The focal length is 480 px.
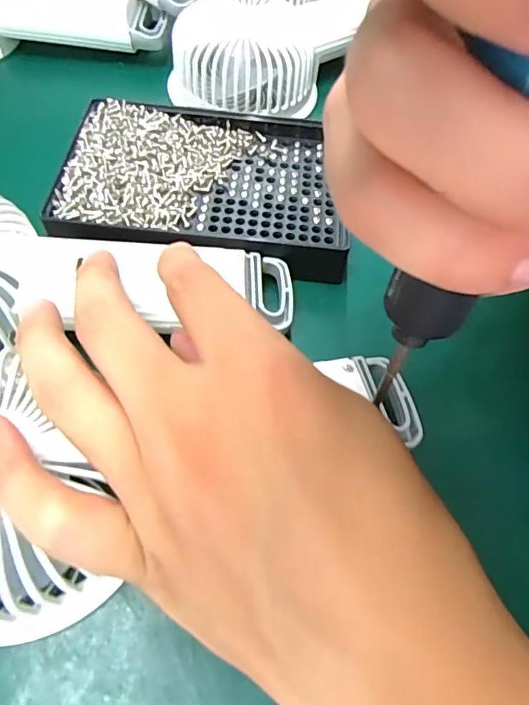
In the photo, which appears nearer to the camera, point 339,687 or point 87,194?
point 339,687

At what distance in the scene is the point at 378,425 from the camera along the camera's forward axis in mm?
121

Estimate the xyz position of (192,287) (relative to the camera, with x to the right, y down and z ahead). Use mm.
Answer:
(-21, -19, 143)

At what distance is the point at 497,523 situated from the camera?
0.17 meters

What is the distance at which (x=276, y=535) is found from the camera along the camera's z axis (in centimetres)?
11.3

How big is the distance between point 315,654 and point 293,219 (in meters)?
0.18

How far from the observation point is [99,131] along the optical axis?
238 millimetres

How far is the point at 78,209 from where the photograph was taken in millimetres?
215

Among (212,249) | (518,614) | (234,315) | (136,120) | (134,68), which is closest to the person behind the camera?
(234,315)

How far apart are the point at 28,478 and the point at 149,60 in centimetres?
28.4

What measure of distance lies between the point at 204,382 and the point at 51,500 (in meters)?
0.05

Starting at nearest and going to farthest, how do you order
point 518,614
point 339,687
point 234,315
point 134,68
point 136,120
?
point 339,687, point 234,315, point 518,614, point 136,120, point 134,68

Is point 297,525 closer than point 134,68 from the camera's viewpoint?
Yes

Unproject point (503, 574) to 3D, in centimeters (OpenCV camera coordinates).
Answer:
(8.2, 7.6, 16.5)

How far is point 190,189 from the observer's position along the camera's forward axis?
23.3 cm

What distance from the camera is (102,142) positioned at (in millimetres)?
233

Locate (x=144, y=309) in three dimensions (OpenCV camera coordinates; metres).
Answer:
(-0.047, -0.017, 0.188)

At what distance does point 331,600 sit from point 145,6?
0.34 metres

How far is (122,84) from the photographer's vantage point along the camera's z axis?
0.31 meters

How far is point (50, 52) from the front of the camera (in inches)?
11.96

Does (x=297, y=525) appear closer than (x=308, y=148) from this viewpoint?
Yes

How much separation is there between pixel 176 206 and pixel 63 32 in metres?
0.16
